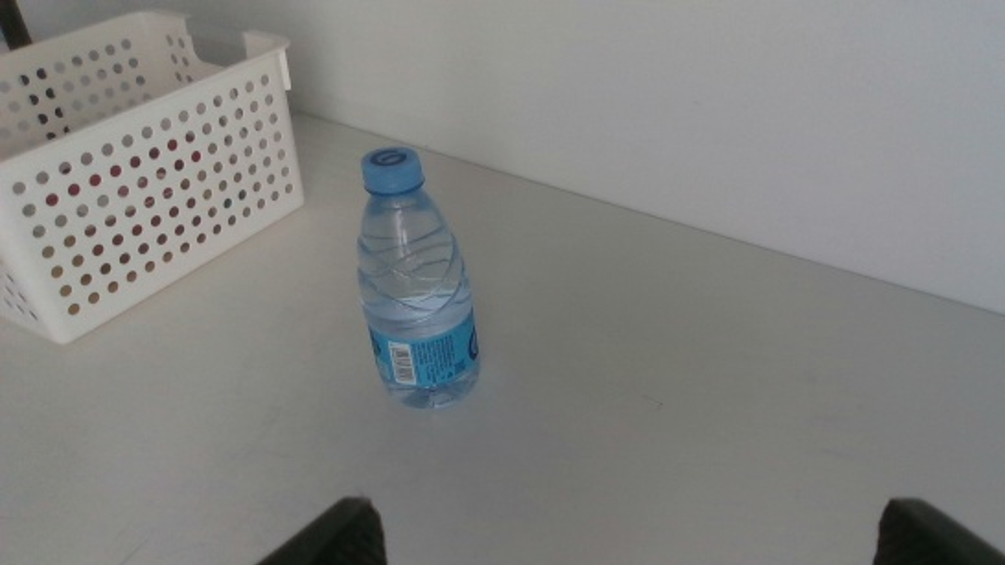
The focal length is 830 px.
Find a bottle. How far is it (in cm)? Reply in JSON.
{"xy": [415, 286], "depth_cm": 48.2}
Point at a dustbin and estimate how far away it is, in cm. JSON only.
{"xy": [137, 166], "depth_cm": 59.0}
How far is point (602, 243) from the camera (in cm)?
70.8
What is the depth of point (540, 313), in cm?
62.9
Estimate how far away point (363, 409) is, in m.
0.545
